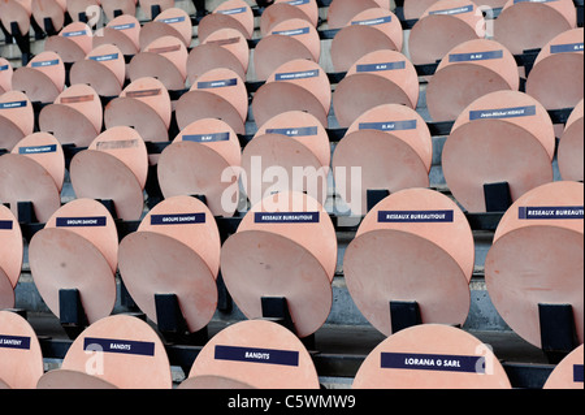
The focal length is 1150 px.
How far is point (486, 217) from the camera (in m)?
4.225
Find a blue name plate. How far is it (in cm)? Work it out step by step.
Location: (432, 362)
Endpoints: (380, 359), (484, 364)
Size in pixels = sqrt((484 - 380)**2 + (364 - 359)**2) = 104 px
True size ~ 28.7 cm
Distance from the camera = focal length * true size / size in pixels = 1150 * 28.7 / 104 = 317.4 cm
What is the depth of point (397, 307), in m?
3.802
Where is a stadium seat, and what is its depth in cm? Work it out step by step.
Location: (432, 362)
Endpoints: (362, 363), (501, 363)
Size in pixels = 501 - 362 = 139 px
True size ~ 38.5 cm
Distance from the camera = focal length * true size / size in pixels = 1150 * 38.5 / 139 = 318.5 cm
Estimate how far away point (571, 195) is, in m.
3.544
